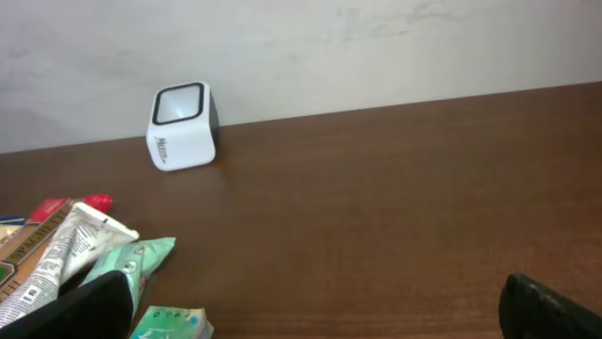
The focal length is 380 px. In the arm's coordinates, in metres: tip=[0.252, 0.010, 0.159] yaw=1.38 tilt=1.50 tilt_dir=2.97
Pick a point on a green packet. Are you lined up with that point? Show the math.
Green packet: pixel (171, 336)
Going straight down, the gripper lands: below the picture
Gap right in the picture ≈ -0.125 m
Gap up in the picture ≈ 0.100 m
Picture right, in the arm's axes = (cos(yaw), sin(yaw)) = (cos(1.38), sin(1.38)) = (0.190, 0.982)
Picture up, in the arm's axes = (-sin(yaw), cos(yaw)) = (-0.982, 0.190)
Move = gap right * picture right + gap up * picture up = -0.125 * (0.190, 0.982) + 0.100 * (-0.982, 0.190) = (-0.122, -0.104) m
New position = tip + move = (0.252, 0.010) + (-0.122, -0.104) = (0.130, -0.094) m
Distance to move = sqrt((-0.122)^2 + (-0.104)^2) = 0.160 m
Lined up (within 0.02 m)? 0.160 >= 0.02, so no
